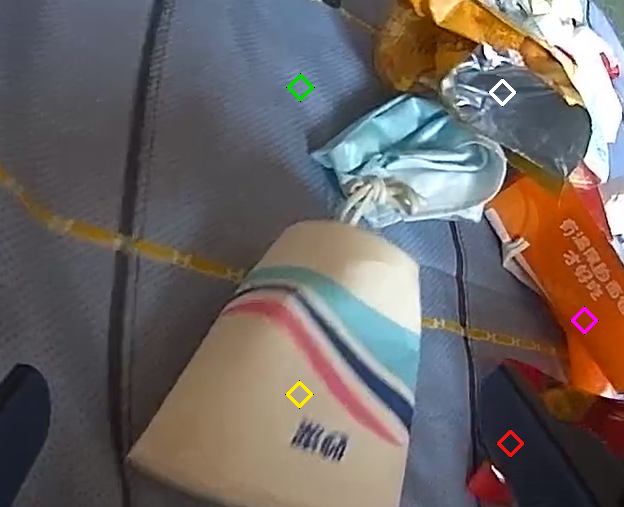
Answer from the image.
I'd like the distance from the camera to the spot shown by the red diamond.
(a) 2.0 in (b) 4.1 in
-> b
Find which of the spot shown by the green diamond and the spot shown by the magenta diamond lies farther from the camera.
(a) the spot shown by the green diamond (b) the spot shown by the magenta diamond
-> b
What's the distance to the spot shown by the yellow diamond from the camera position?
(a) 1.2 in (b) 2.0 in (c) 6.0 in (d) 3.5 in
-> c
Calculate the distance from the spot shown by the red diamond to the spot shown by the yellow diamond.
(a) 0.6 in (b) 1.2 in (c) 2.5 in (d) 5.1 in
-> c
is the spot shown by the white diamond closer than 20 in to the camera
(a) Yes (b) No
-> a
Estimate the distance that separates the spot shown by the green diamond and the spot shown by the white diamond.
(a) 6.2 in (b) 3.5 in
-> b
